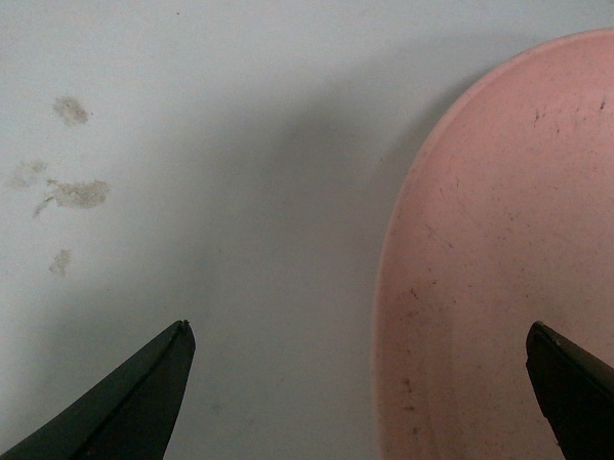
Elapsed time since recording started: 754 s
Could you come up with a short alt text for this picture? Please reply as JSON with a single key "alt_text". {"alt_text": "Close-up of a round pink object with dark specks on a pale, stained surface, with two dark gripper tips at the lower edge"}
Tell me if point (x=301, y=290) is nearer to the camera than 30 cm. True or false? True
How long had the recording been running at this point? 754 s
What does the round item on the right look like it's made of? Probably plastic
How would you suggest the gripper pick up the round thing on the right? Pinch it gently by the rim
